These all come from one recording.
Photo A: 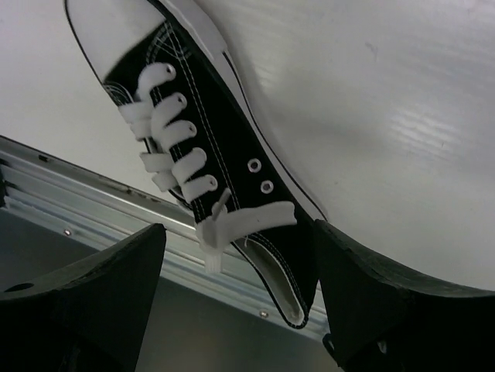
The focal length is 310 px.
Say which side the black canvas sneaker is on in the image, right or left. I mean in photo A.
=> left
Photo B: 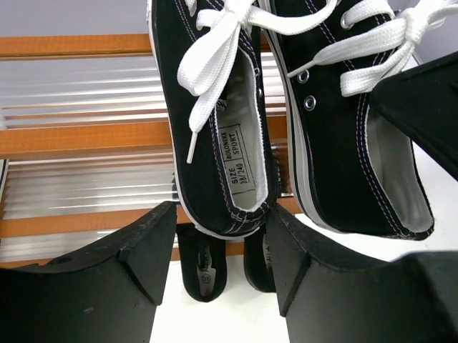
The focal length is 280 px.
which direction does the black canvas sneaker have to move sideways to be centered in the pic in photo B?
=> left
